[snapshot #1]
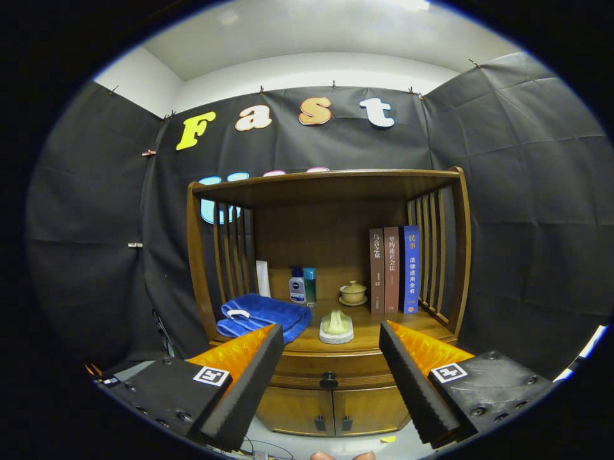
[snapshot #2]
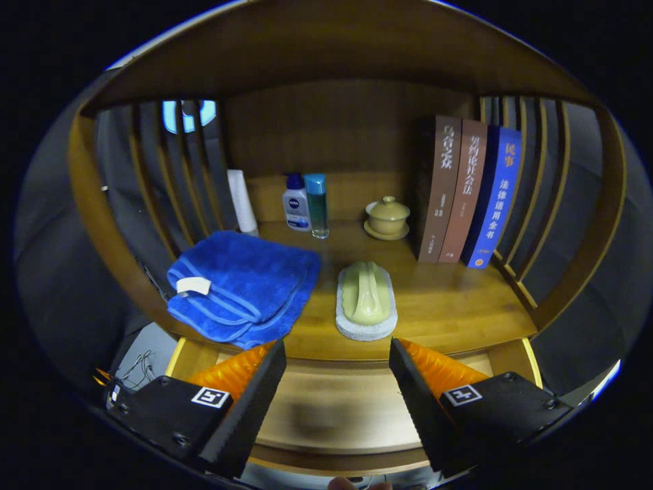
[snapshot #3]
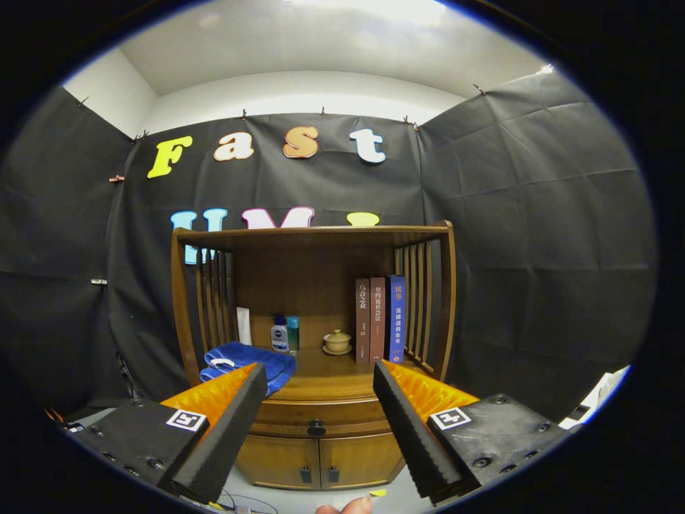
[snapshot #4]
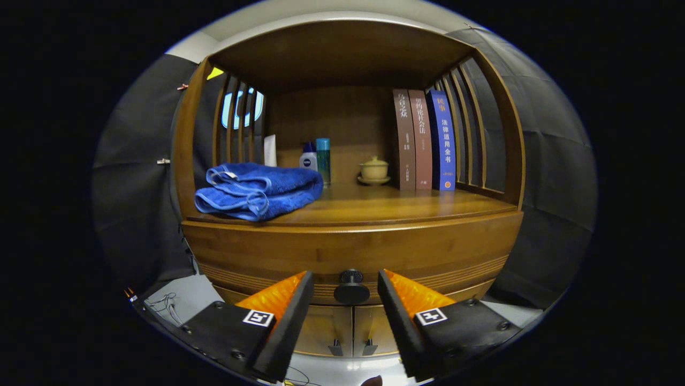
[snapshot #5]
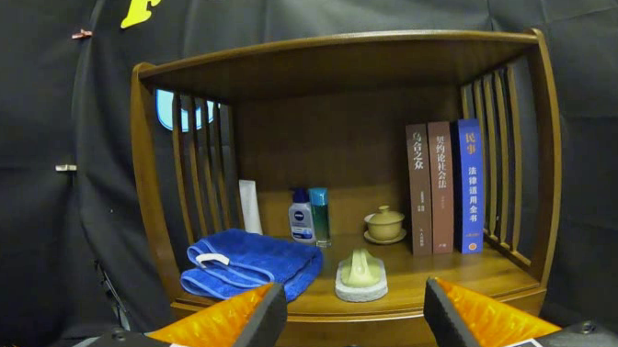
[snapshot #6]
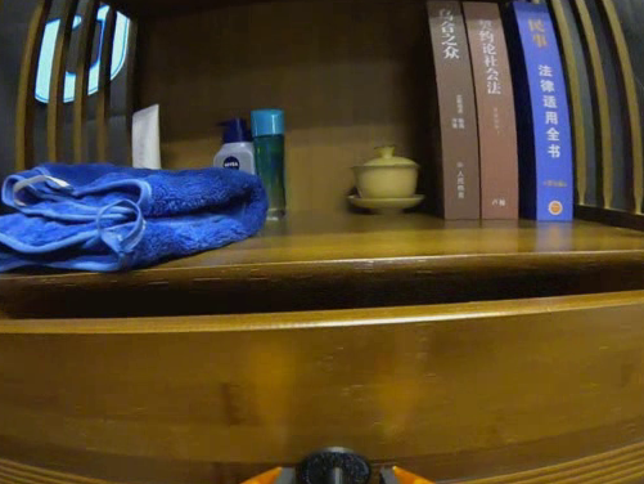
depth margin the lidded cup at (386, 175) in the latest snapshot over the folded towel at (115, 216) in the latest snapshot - 8.4 inches
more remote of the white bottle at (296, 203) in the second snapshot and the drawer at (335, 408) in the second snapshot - the white bottle
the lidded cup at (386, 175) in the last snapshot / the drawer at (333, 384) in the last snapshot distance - 13.6 inches
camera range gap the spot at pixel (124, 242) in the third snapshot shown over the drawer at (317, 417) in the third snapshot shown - 21.0 inches
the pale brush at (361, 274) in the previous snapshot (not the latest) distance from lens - 14.8 inches
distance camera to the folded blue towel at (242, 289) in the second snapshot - 9.4 inches
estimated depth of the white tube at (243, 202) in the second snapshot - 15.8 inches
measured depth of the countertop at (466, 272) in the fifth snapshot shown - 15.5 inches
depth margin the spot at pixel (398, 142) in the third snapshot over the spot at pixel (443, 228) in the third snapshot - 35.9 inches
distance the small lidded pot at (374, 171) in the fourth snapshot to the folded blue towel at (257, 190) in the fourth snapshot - 11.2 inches
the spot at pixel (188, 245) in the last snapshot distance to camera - 9.3 inches
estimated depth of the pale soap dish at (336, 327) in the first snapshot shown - 15.0 inches
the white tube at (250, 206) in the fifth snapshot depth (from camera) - 24.8 inches
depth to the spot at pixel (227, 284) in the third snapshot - 26.5 inches
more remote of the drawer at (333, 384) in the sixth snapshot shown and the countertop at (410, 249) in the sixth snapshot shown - the countertop
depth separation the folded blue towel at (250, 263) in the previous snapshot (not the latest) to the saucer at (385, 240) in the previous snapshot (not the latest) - 6.2 inches
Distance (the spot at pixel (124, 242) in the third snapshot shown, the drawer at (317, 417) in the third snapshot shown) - 54.0 inches
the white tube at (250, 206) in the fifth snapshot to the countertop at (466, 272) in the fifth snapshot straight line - 17.4 inches
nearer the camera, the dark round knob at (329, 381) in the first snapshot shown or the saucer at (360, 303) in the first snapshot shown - the dark round knob
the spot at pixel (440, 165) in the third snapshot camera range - 47.5 inches
